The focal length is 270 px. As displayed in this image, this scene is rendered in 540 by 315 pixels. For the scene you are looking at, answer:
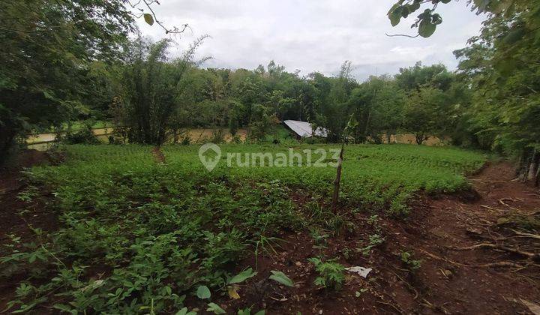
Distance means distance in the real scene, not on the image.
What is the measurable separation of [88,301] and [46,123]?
14.8 ft

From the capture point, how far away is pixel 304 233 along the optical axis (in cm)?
237

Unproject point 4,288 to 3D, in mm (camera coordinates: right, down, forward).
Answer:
(-1457, 719, 1489)

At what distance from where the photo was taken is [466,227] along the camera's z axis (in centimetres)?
328

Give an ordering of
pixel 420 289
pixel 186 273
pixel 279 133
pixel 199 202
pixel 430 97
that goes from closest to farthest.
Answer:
pixel 186 273 < pixel 420 289 < pixel 199 202 < pixel 279 133 < pixel 430 97

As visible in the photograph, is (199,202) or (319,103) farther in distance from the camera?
(319,103)

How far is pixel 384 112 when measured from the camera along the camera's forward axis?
47.5 feet

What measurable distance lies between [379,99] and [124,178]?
45.4 feet

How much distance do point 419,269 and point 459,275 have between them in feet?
1.23

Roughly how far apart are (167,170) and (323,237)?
2.30 metres

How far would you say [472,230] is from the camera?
3.11m

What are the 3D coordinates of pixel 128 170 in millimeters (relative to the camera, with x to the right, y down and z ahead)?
(-1845, 171, 3537)

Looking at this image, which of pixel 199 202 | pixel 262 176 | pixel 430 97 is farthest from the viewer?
pixel 430 97

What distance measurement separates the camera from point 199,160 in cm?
512

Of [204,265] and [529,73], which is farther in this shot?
[529,73]

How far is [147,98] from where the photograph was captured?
354 inches

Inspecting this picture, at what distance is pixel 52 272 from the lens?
1610mm

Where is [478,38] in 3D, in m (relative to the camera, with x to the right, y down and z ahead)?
(3.61, -2.06, 4.70)

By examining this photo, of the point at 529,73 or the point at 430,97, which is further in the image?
the point at 430,97

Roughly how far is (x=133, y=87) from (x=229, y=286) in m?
8.86

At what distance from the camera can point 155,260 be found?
1513 mm

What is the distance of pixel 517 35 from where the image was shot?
1143 mm

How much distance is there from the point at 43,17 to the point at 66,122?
10.3 feet
